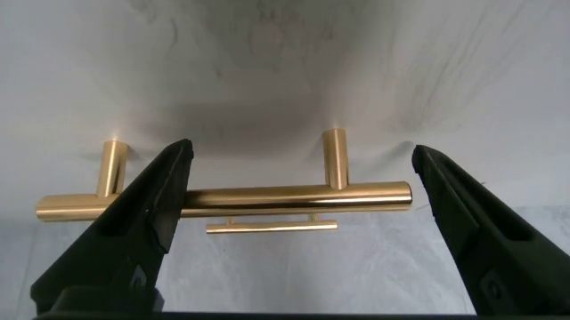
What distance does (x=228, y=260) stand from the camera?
0.514 metres

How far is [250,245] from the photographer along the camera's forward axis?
1.692 ft

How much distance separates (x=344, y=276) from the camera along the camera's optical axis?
50.5cm

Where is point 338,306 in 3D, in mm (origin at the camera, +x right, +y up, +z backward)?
(94, -252, -496)

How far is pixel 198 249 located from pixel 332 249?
0.781ft

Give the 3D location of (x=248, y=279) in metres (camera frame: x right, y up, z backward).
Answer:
(-0.061, -0.211, -0.509)

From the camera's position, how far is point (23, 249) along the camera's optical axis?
53.9 centimetres

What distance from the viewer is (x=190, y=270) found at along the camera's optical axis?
1.686 ft

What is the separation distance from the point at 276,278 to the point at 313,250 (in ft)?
0.264

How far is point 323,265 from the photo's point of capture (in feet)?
1.665

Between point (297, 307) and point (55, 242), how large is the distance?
461 millimetres

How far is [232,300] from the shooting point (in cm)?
50.5

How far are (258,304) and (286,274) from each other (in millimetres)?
69

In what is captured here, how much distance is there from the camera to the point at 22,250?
1.768 ft

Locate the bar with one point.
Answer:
[267, 197]
